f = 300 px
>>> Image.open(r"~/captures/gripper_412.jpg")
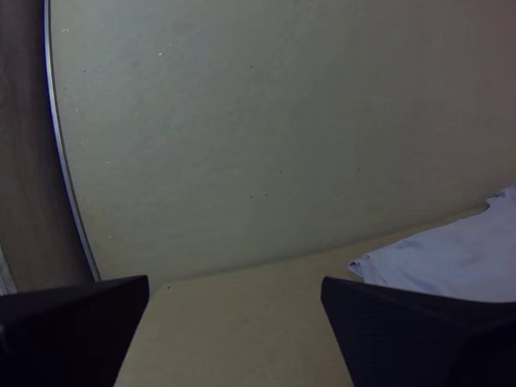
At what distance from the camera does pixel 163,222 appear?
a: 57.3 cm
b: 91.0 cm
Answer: a
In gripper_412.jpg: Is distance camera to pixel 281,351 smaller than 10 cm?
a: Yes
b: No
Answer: b
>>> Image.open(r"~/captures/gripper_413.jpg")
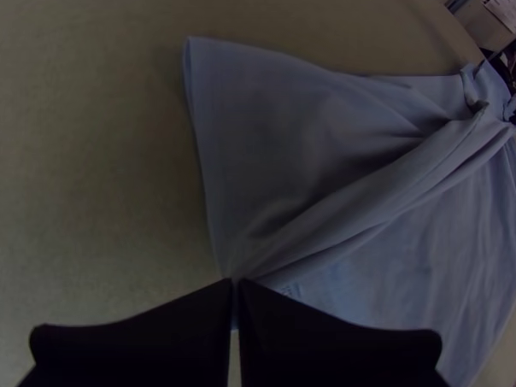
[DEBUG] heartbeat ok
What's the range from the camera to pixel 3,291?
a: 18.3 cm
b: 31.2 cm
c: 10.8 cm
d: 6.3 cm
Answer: c
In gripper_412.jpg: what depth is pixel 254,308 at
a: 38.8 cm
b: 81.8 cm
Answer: a
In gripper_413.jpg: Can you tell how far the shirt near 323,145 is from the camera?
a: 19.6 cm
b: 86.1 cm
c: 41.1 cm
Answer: a
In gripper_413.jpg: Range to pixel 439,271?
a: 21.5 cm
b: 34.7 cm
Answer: a
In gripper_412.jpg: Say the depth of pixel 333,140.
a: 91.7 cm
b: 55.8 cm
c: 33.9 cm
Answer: b
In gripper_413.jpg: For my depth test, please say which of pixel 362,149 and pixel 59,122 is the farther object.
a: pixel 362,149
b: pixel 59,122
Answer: a
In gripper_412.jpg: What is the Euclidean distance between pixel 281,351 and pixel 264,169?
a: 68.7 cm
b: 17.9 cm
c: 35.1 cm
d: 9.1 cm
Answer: c
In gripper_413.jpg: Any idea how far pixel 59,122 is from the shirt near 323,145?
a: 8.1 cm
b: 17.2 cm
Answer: b
